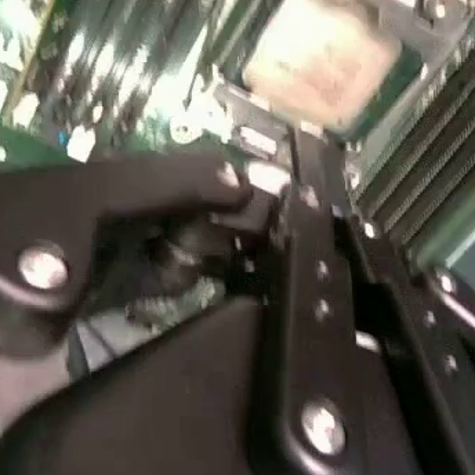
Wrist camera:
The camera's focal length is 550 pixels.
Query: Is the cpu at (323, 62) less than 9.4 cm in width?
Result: yes
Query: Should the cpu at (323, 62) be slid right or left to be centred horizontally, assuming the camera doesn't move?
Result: left
